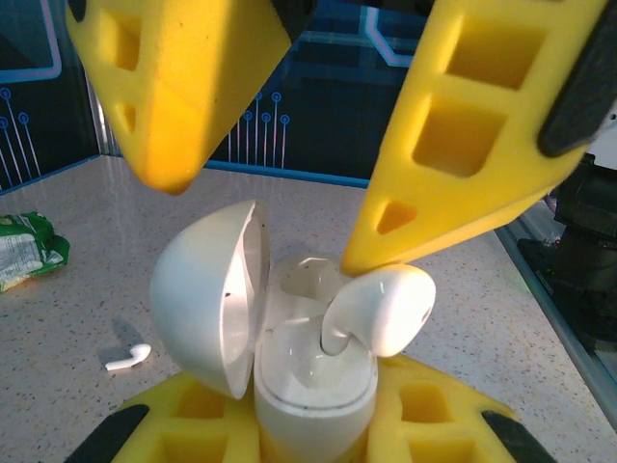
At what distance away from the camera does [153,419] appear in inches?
2.38

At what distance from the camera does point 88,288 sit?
359mm

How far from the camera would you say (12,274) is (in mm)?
345

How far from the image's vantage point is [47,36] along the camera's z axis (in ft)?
2.015

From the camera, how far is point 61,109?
2.165ft

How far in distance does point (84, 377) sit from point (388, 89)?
605 mm

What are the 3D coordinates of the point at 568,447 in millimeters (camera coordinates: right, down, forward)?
(173, 144, 248)

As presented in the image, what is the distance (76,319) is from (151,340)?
7.4cm

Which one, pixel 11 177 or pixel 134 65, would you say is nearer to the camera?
pixel 134 65

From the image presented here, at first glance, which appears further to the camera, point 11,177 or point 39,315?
point 11,177

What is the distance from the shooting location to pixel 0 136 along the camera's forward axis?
1.835 ft

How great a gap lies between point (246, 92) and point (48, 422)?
0.844ft

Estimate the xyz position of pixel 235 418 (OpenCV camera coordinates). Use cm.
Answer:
(-1.2, 3.1, 6.2)

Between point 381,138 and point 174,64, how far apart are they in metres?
0.654

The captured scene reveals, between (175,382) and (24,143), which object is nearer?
(175,382)

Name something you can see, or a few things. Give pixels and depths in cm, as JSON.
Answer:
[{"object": "white earbud", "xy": [385, 303], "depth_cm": 5.7}, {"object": "open charging case", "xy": [308, 386], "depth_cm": 5.7}]

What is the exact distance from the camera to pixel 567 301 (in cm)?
38.5

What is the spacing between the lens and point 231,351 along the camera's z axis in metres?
0.058
